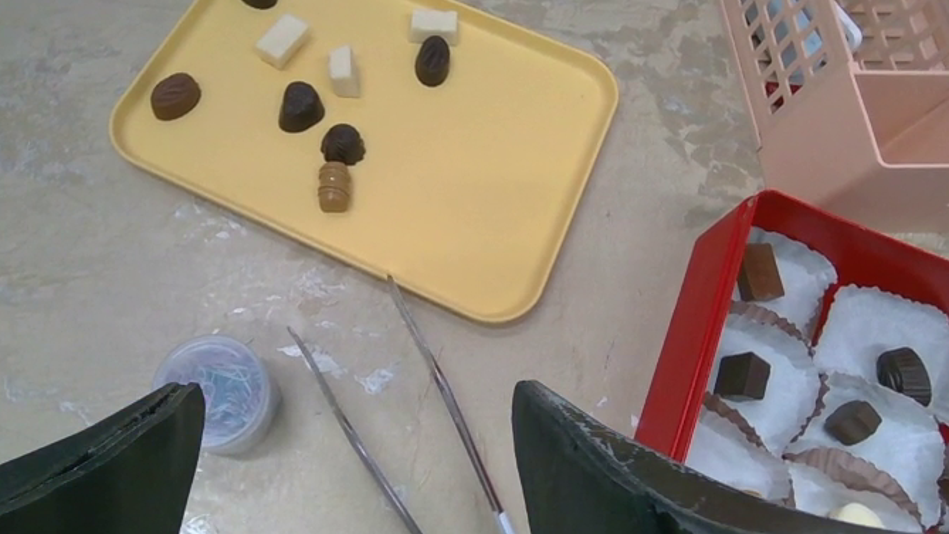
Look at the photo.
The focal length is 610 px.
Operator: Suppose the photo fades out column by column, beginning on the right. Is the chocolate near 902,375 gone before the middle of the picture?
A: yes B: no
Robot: A
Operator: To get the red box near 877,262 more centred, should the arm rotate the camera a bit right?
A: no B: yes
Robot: B
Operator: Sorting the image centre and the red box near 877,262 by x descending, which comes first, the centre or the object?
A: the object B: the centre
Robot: A
